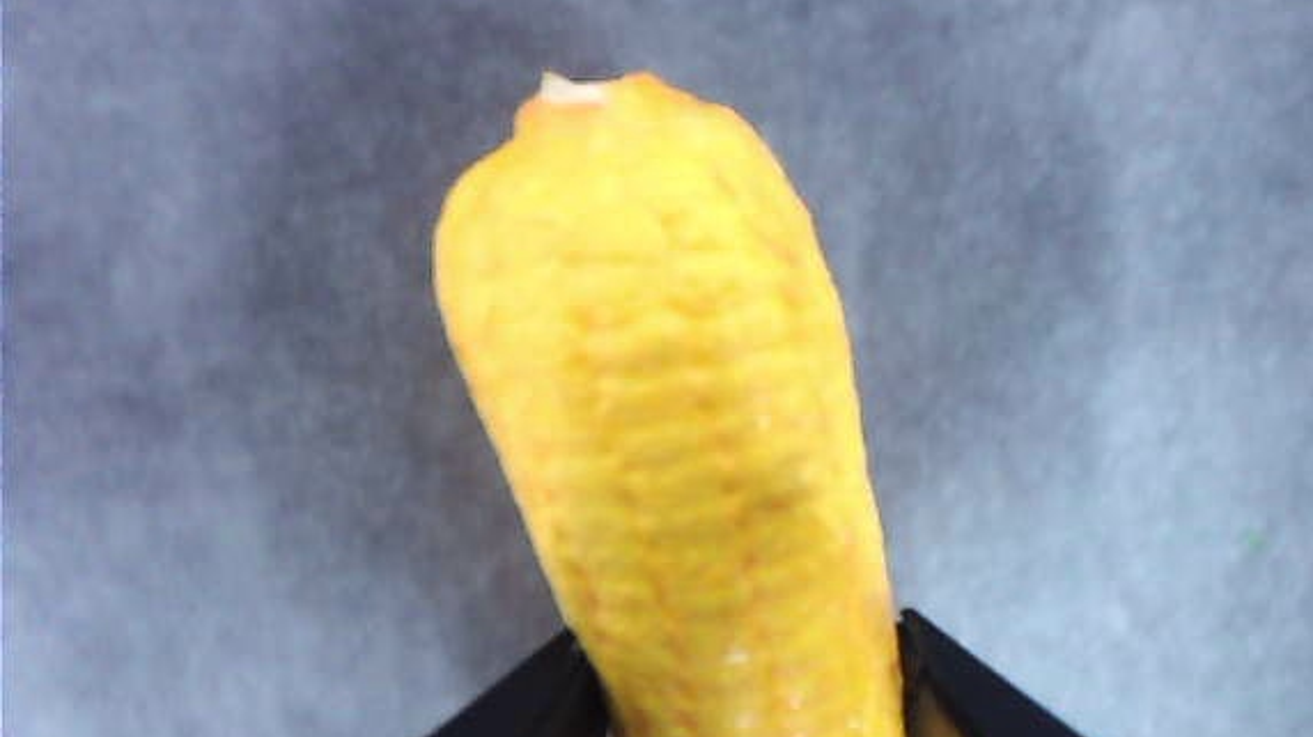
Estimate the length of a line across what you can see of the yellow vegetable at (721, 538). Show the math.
Physical size ≈ 3.9 cm
Edges: (559, 596), (869, 487)
Apparent size = √((869 - 559)² + (596 - 487)²) = 329 px
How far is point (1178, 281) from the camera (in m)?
0.15
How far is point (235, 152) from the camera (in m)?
0.14
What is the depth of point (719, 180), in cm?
11.3
